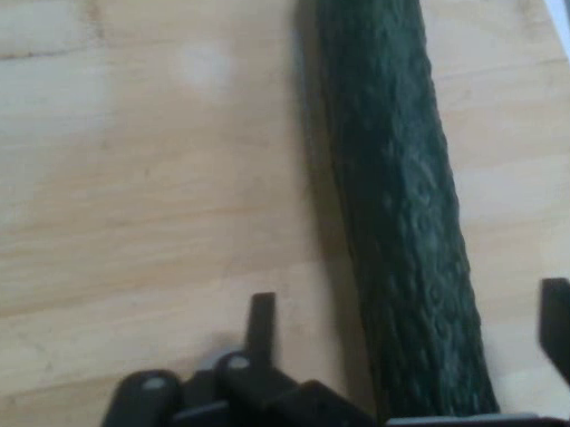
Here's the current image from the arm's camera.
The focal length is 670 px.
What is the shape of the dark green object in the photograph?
It is long and roughly cylindrical.
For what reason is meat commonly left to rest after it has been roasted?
Resting allows the juices to redistribute within the meat, so that less liquid is lost when it is carved.
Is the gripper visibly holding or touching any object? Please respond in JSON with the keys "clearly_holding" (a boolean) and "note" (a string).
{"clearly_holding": false, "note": "The cucumber lies between the gripper's fingers, but the fingers do not appear to be closed on it."}
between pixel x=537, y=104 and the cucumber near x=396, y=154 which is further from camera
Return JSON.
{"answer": "pixel x=537, y=104"}
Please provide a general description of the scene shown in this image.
The image shows a long, dark green cucumber with a bumpy skin lying on a light wooden surface. Parts of a black gripper are visible along the bottom and at the right edge of the view. The image is somewhat blurry.
